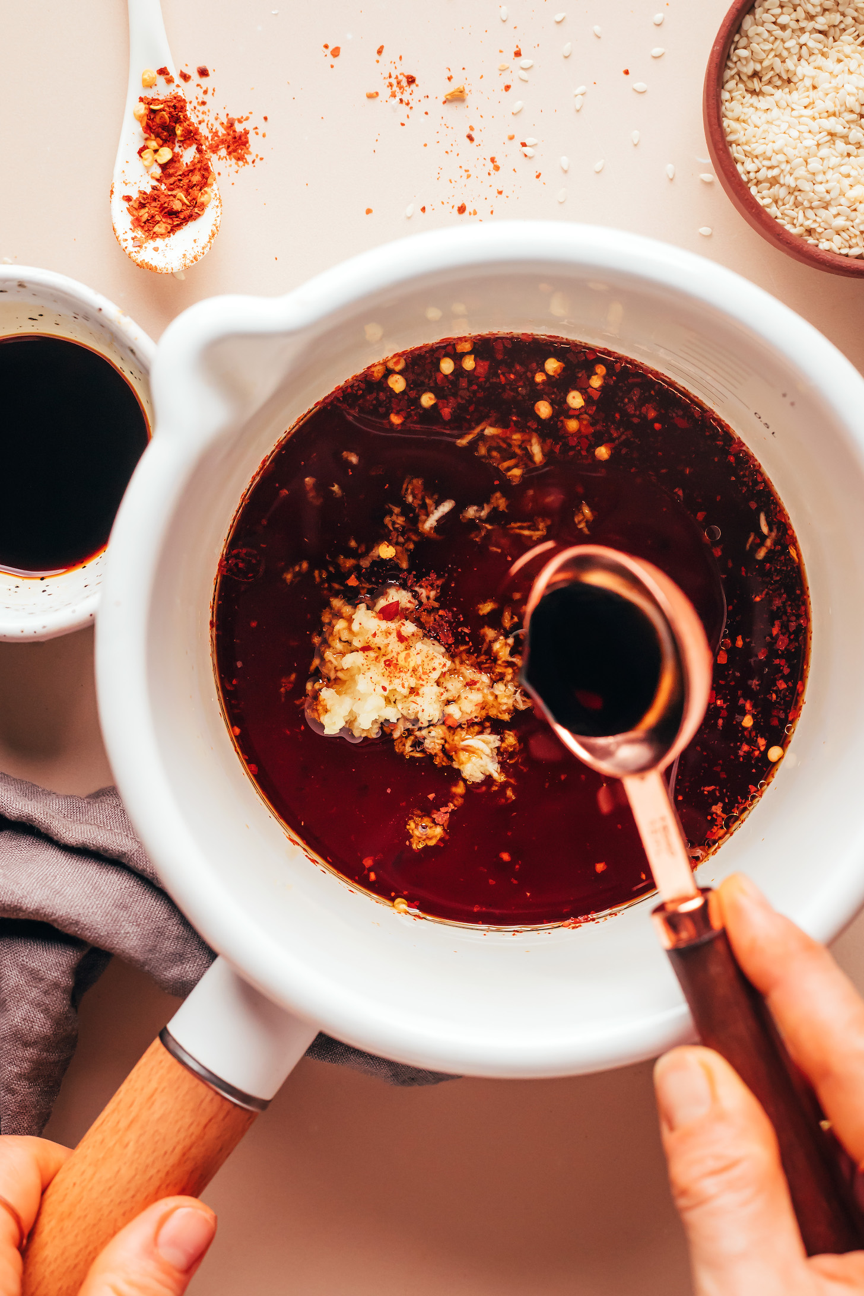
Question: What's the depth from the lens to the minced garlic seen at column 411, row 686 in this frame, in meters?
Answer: 0.266 meters.

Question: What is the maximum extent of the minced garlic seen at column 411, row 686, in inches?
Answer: 2.2 inches.

